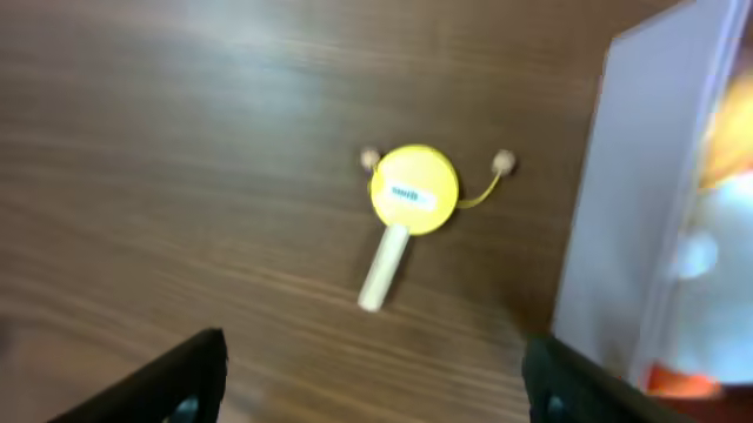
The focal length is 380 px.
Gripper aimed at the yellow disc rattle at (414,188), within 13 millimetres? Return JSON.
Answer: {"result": false}
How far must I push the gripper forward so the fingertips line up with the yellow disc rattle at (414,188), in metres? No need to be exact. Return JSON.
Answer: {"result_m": 0.13}
